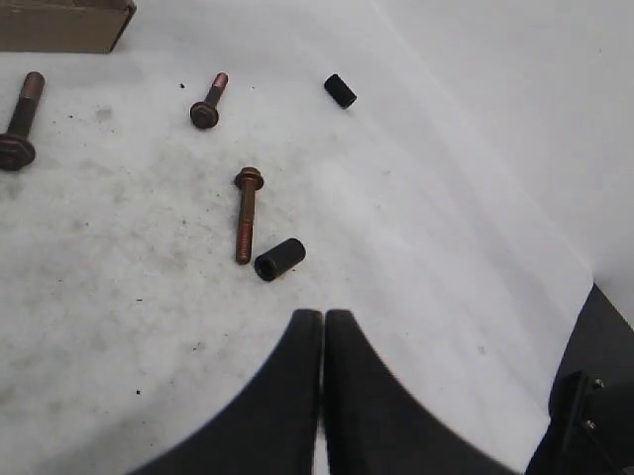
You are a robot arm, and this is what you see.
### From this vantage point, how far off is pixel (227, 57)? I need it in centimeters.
42.7 centimeters

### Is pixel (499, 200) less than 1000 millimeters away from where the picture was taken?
yep

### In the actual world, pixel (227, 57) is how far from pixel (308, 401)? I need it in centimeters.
39.4 centimeters

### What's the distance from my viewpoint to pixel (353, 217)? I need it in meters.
0.403 meters

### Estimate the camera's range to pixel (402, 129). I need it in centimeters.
56.5 centimeters

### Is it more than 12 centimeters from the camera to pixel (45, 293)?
yep

